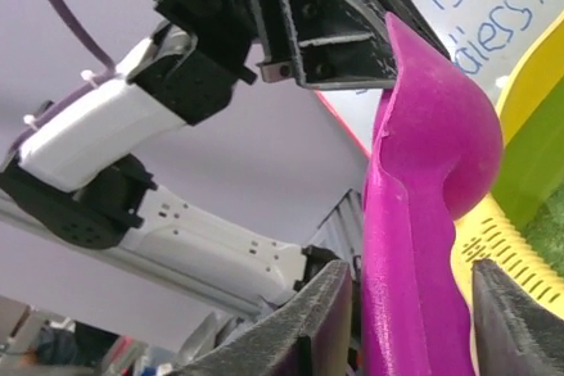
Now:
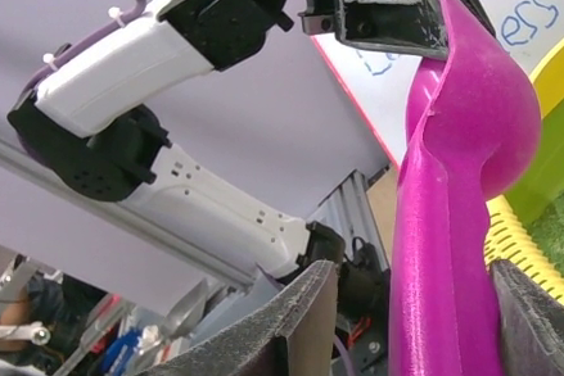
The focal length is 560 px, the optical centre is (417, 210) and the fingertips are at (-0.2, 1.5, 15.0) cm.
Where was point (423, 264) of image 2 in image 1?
[388, 281]
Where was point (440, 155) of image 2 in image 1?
[398, 174]
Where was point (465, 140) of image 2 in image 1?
[423, 156]
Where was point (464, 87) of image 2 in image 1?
[415, 105]
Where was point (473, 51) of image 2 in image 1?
[421, 70]
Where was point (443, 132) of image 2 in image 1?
[400, 151]
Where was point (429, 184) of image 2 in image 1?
[389, 203]
